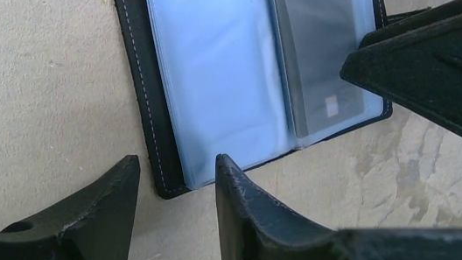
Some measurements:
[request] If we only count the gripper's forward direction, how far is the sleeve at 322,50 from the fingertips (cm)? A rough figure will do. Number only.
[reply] 6
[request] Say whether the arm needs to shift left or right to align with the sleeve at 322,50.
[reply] right
